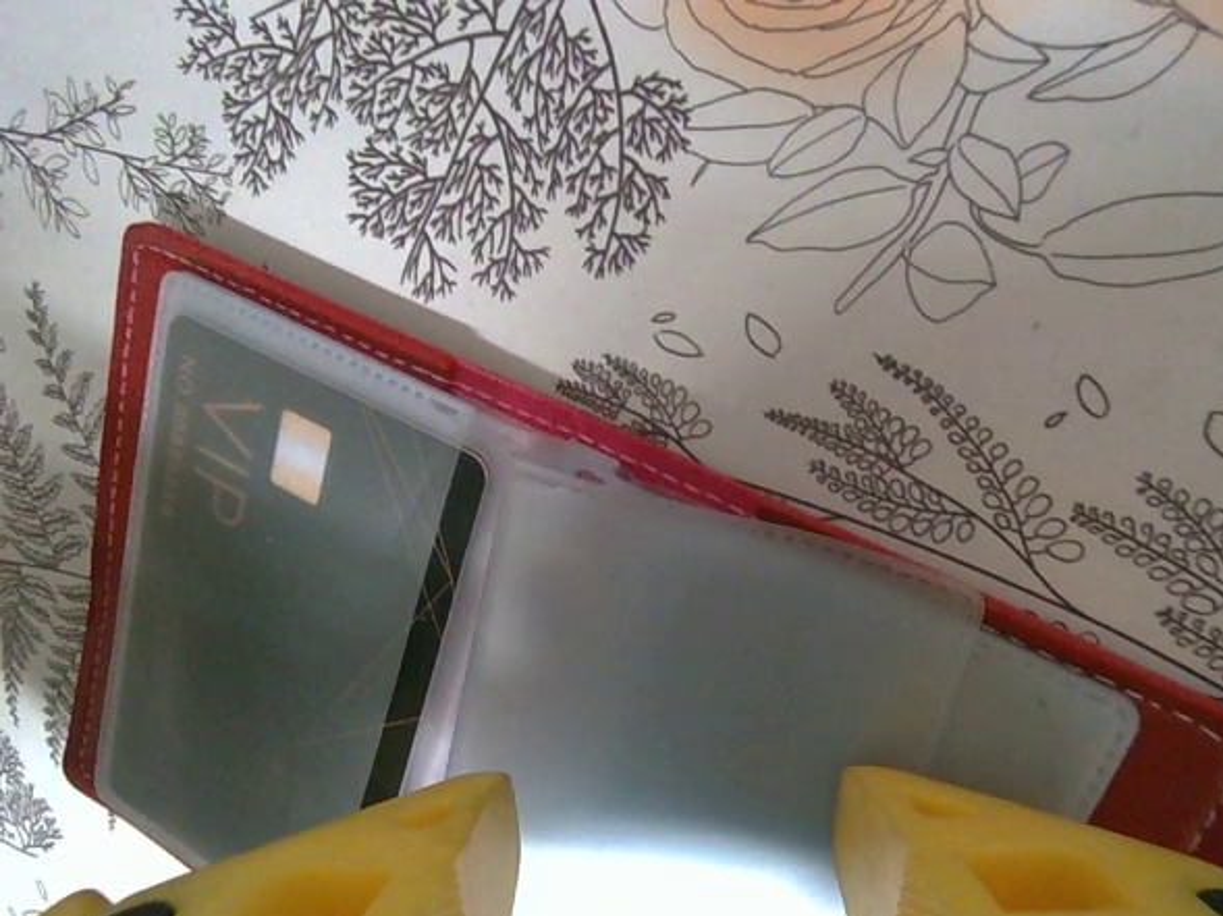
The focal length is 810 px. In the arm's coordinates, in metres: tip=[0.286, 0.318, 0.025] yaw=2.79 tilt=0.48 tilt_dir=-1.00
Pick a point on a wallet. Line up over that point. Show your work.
Wallet: at (389, 572)
Spot straight below the gripper: (699, 782)
Gap right in the picture ~ -0.041 m
Gap up in the picture ~ 0.024 m
Picture right, in the arm's axes = (cos(yaw), sin(yaw)) = (cos(2.79), sin(2.79)) = (-0.939, 0.344)
Picture up, in the arm's axes = (-sin(yaw), cos(yaw)) = (-0.344, -0.939)
Move = gap right * picture right + gap up * picture up = -0.041 * (-0.939, 0.344) + 0.024 * (-0.344, -0.939) = (0.030, -0.037) m
Target = tip + move = (0.286, 0.318) + (0.030, -0.037) = (0.316, 0.281) m
Length of the move = sqrt(0.030**2 + (-0.037)**2) = 0.048 m
Lined up before the move (within 0.02 m)? 0.048 >= 0.02, so no
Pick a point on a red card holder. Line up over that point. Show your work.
Red card holder: at (1192, 784)
Spot straight below the gripper: (699, 782)
Gap right in the picture ~ 0.053 m
Gap up in the picture ~ 0.008 m
Picture right, in the arm's axes = (cos(yaw), sin(yaw)) = (cos(2.79), sin(2.79)) = (-0.939, 0.344)
Picture up, in the arm's axes = (-sin(yaw), cos(yaw)) = (-0.344, -0.939)
Move = gap right * picture right + gap up * picture up = 0.053 * (-0.939, 0.344) + 0.008 * (-0.344, -0.939) = (-0.053, 0.011) m
Target = tip + move = (0.286, 0.318) + (-0.053, 0.011) = (0.233, 0.329) m
Length of the move = sqrt((-0.053)**2 + 0.011**2) = 0.054 m
Lined up before the move (within 0.02 m)? 0.054 >= 0.02, so no
